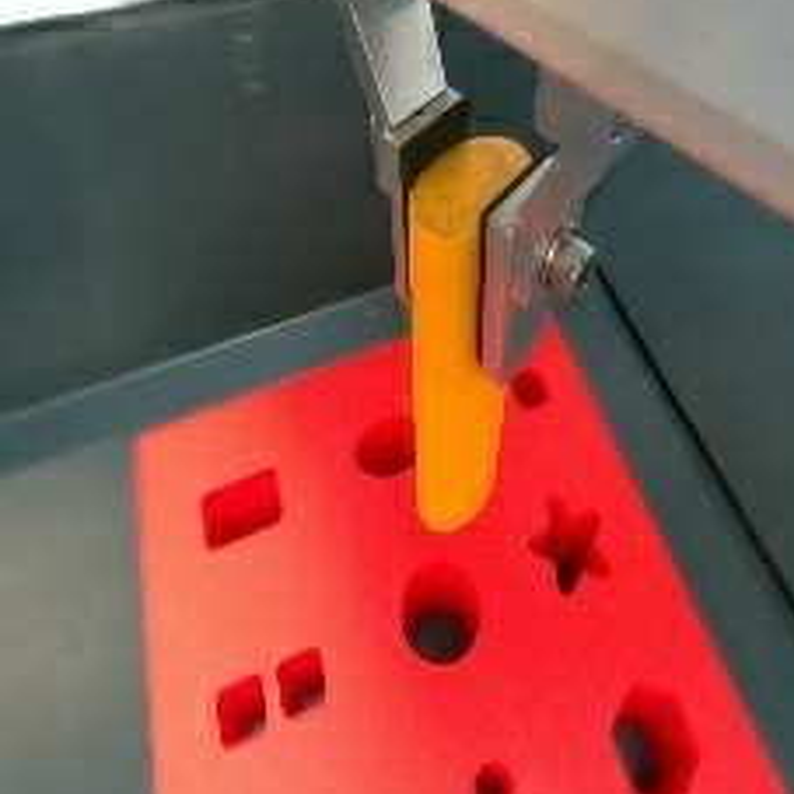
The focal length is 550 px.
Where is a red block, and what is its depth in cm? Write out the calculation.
Position in the image: (337, 680)
Opposite edges: (149, 628), (687, 598)
Apparent span = √((687 - 149)² + (628 - 598)²) = 539 px
Real span ≈ 23.6 cm
Depth = focal length · real span / apparent span = 550 · 23.6 / 539 = 24.1 cm
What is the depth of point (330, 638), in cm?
23.2
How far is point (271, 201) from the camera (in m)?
0.33
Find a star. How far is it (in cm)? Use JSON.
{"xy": [571, 540], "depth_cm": 26.9}
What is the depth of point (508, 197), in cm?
11.6
